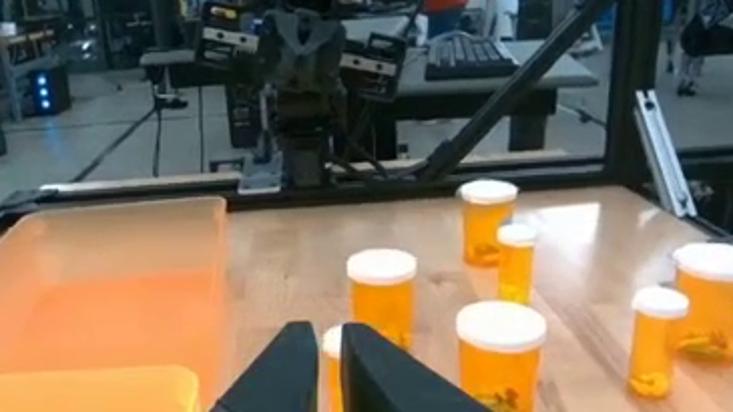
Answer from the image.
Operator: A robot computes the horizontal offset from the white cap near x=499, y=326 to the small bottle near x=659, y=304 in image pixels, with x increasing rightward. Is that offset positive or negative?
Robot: Positive
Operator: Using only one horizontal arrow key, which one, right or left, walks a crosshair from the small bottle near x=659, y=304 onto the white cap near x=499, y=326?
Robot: Left
